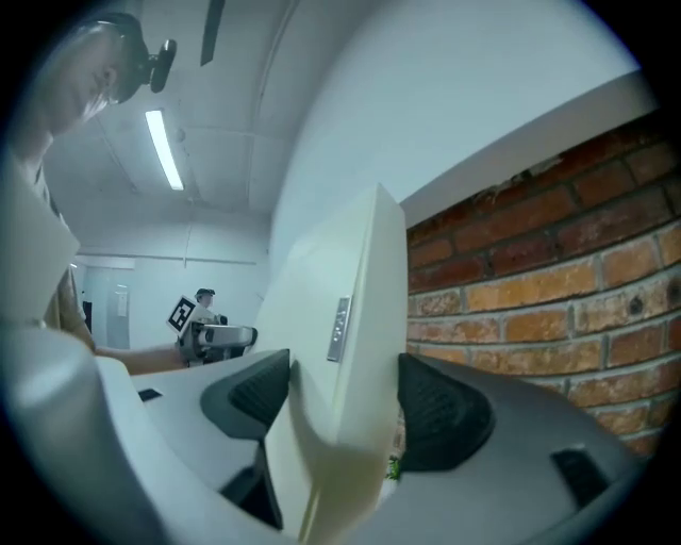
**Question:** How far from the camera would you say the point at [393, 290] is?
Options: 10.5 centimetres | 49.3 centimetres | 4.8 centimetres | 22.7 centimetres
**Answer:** 10.5 centimetres

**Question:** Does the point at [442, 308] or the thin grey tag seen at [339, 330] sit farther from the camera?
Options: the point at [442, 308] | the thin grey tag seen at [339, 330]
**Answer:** the point at [442, 308]

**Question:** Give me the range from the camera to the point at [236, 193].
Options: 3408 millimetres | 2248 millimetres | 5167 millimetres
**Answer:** 2248 millimetres

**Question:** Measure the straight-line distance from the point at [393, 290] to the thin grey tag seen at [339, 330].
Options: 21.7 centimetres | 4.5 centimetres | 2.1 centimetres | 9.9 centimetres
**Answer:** 4.5 centimetres

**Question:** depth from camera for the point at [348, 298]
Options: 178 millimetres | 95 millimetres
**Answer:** 95 millimetres

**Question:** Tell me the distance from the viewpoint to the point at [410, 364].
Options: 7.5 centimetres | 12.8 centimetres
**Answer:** 7.5 centimetres

